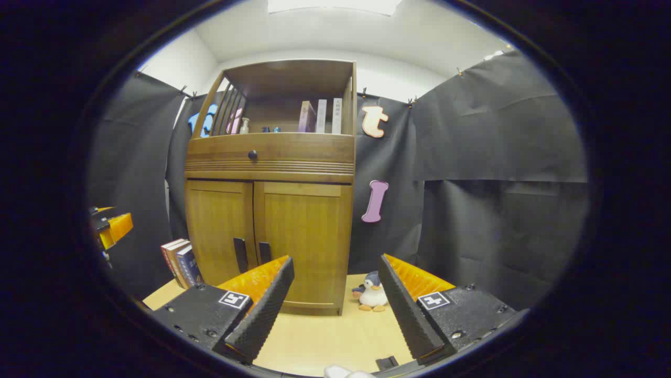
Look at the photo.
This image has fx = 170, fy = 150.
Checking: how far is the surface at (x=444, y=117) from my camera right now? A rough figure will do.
77 cm from the camera.
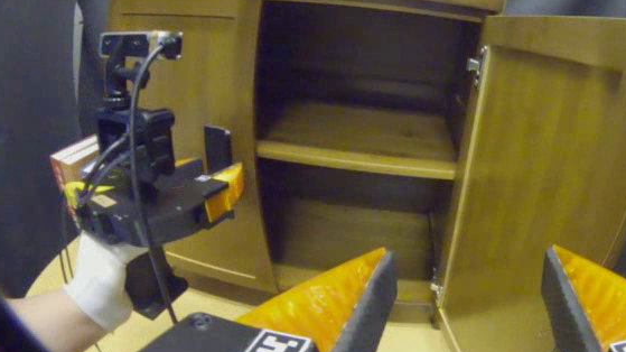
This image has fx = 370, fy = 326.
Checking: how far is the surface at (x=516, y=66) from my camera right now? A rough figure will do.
25 cm from the camera.
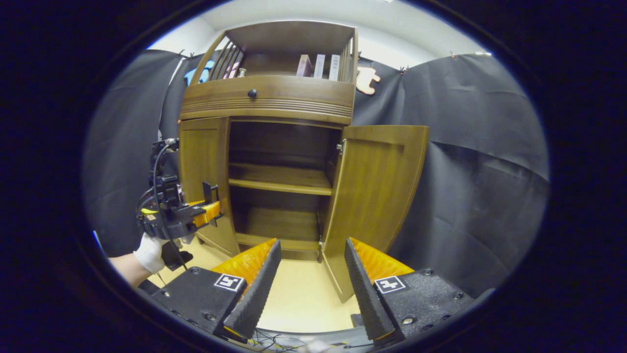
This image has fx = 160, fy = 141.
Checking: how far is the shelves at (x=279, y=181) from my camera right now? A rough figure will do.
51 cm from the camera.
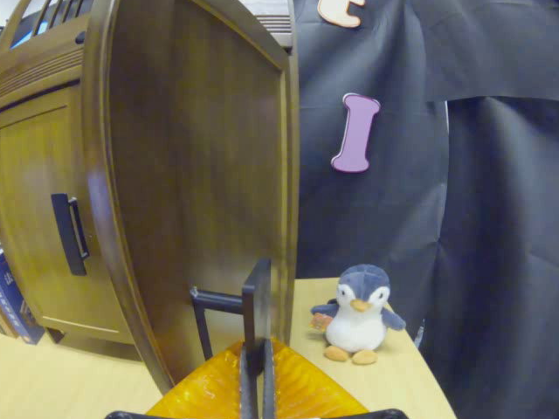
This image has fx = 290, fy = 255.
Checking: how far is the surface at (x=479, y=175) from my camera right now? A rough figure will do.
69 cm from the camera.
